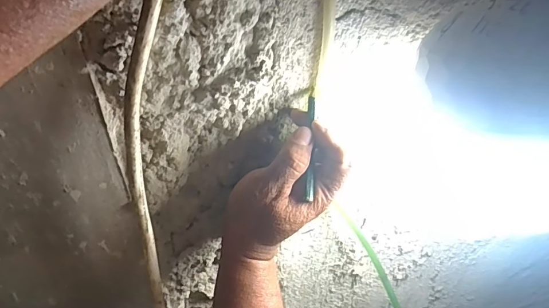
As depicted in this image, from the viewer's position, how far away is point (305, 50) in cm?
30.5

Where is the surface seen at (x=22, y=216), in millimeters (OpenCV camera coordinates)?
(-189, 47, 296)

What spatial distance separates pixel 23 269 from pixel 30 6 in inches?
11.11

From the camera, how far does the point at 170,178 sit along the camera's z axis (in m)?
0.315

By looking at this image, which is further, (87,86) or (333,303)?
(333,303)

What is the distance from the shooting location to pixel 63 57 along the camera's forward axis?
0.763 feet

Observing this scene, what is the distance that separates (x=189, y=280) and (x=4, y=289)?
16.5cm

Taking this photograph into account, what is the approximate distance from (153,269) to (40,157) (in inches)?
5.13

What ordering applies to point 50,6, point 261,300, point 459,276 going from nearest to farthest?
point 50,6, point 261,300, point 459,276

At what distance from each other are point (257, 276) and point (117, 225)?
0.413ft

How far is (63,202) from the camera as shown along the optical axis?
0.985 feet

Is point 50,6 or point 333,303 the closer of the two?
point 50,6

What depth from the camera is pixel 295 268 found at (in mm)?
500

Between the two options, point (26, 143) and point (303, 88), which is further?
point (303, 88)

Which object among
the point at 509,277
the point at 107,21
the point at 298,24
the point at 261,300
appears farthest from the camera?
the point at 509,277

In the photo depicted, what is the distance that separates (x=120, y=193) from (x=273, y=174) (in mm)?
124

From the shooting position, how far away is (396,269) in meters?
0.593

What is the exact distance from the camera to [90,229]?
32.6 cm

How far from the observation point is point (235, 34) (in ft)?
0.883

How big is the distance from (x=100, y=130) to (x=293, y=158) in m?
0.138

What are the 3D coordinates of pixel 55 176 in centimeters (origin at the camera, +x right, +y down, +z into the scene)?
(-15.8, 1.6, 28.4)

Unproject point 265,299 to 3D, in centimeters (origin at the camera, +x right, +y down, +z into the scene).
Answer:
(-0.8, 11.9, 32.3)

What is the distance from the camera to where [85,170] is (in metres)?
0.289
